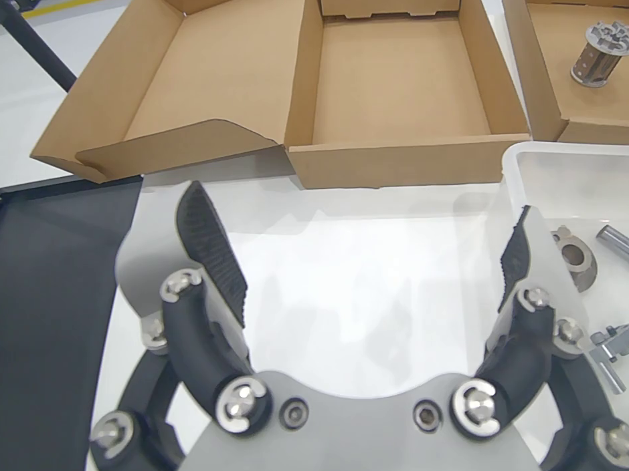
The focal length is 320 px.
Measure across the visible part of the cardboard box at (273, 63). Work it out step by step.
Real size ≈ 45.5 cm
Opposite edges: (92, 58), (507, 70)
Apparent size = √((507 - 92)² + (70 - 58)²) = 415 px
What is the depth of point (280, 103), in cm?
30.4
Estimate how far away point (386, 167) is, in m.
0.297
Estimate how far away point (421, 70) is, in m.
0.401
